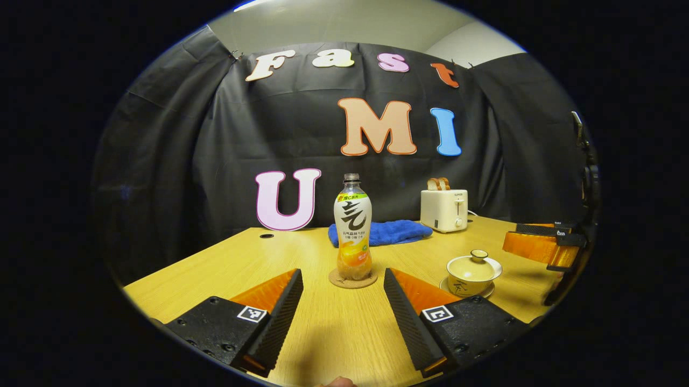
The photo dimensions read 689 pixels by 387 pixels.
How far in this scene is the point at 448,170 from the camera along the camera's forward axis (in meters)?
0.72

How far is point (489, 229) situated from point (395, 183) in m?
0.46

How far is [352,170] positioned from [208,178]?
0.65m

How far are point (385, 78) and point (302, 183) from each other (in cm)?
77.3

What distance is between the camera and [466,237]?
1.409ft

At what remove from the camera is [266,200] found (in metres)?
0.67

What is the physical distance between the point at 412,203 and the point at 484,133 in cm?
67.2

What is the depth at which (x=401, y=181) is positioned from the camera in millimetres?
728

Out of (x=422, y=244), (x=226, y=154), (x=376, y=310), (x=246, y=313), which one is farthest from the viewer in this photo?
(x=226, y=154)

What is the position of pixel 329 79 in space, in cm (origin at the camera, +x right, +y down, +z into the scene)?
(-7.1, -66.6, 67.0)

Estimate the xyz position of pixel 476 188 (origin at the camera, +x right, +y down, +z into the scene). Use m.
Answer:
(0.708, -0.050, 0.720)

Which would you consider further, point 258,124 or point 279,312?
point 258,124

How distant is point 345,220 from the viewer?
256 millimetres

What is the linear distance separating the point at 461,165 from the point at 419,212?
0.36 metres

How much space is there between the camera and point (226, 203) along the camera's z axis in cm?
63.2

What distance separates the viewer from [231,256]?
36.2 cm

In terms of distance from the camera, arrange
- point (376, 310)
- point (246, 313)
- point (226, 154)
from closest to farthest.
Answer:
point (246, 313) < point (376, 310) < point (226, 154)

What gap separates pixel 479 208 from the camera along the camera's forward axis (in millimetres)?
731

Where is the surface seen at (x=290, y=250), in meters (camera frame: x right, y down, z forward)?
(-0.150, 0.169, 0.445)

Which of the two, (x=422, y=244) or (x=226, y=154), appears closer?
(x=422, y=244)

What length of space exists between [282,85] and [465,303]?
3.239ft

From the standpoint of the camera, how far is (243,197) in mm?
662

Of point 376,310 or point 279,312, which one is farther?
point 376,310
